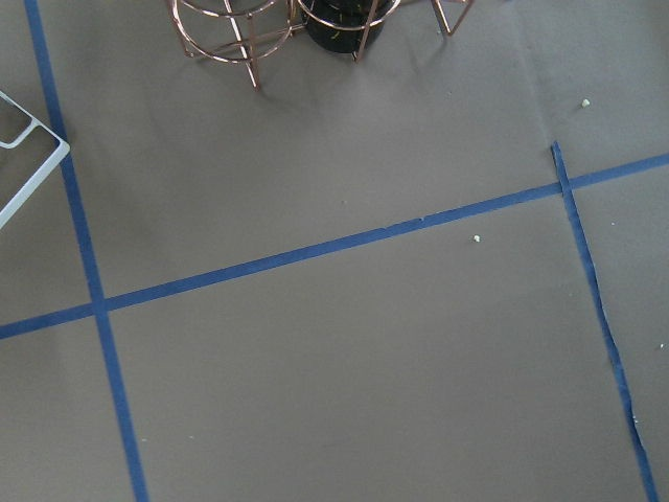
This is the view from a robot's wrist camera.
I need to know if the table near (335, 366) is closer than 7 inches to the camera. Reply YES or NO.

NO.

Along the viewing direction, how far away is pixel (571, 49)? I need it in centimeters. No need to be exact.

42 centimeters.

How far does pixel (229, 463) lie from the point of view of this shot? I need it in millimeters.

Looks like 332 millimeters.

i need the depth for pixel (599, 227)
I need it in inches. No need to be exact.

16 inches.

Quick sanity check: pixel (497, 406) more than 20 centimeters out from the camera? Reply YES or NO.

YES.

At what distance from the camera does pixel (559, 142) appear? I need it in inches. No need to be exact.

16 inches from the camera.

